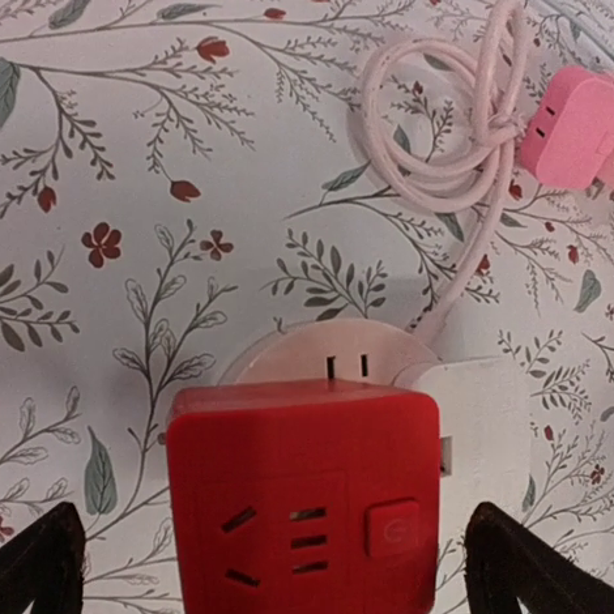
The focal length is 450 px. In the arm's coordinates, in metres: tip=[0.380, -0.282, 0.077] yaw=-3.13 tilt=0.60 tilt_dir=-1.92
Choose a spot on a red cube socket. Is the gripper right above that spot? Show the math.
Red cube socket: at (306, 482)
Going straight down, the gripper lands at: (275, 537)
Error right in the picture ≈ 0.003 m
Error up in the picture ≈ 0.016 m
Picture right, in the arm's axes = (cos(yaw), sin(yaw)) = (cos(-3.13), sin(-3.13)) = (-1.000, -0.012)
Picture up, in the arm's axes = (-sin(yaw), cos(yaw)) = (0.012, -1.000)
Move = error right · picture right + error up · picture up = 0.003 · (-1.000, -0.012) + 0.016 · (0.012, -1.000) = (-0.003, -0.016) m
Goal = tip + move = (0.380, -0.282) + (-0.003, -0.016) = (0.377, -0.298) m
Distance to move = √((-0.003)² + (-0.016)²) = 0.016 m
Lined up (within 0.02 m)? 0.016 < 0.02, so yes
